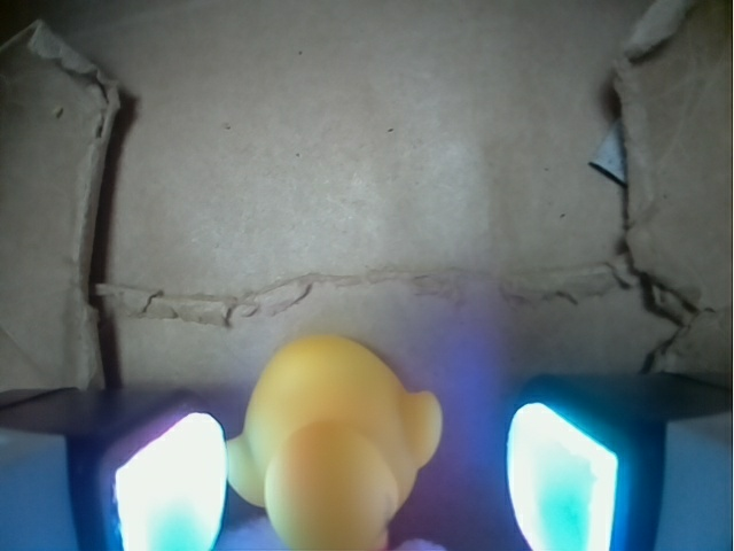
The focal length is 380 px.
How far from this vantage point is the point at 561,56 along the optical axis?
0.07m

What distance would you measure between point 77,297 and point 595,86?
0.349 ft

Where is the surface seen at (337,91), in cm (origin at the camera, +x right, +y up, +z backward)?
(-0.2, 3.6, -7.1)

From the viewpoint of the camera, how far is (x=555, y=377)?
0.210 ft

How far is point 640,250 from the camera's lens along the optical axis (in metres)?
0.06

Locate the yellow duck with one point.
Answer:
[334,441]

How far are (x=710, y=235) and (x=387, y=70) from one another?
0.219 feet

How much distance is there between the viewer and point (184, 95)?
0.240ft

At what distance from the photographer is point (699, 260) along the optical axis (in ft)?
0.21

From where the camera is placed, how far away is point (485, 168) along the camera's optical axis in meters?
0.07

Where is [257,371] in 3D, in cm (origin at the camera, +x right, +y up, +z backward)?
(-1.7, -1.7, -7.1)

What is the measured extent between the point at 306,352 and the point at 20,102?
82 millimetres

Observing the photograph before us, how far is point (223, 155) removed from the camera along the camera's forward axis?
0.238ft

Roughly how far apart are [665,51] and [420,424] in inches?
3.24

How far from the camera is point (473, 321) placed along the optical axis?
2.68 inches
